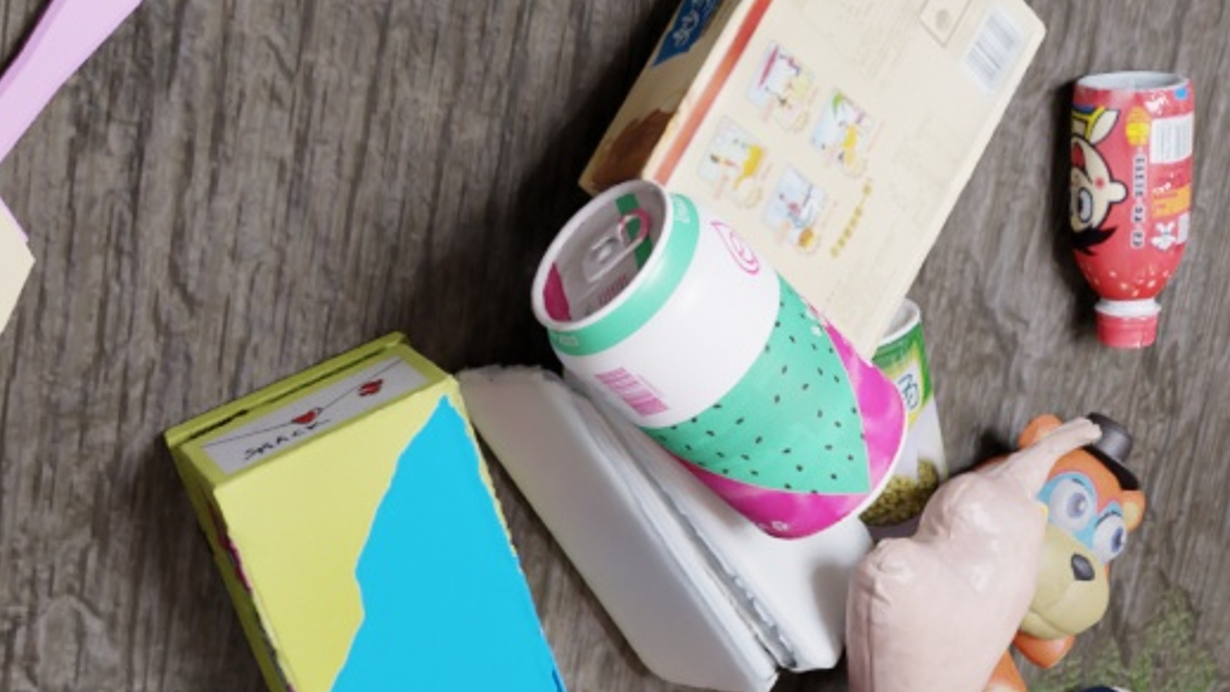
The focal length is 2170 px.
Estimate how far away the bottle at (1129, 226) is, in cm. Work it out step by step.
Edges: (1129, 70), (1129, 349)
True size ~ 14.3 cm
Size in the image = 349 - 70 = 279 px
Distance from the camera = focal length * true size / size in the image = 2170 * 14.3 / 279 = 111.2 cm
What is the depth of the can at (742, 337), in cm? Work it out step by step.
Edges: (561, 229), (881, 490)
True size ~ 17.5 cm
Size in the image = sqrt((881 - 561)**2 + (490 - 229)**2) = 413 px
Distance from the camera = focal length * true size / size in the image = 2170 * 17.5 / 413 = 91.9 cm
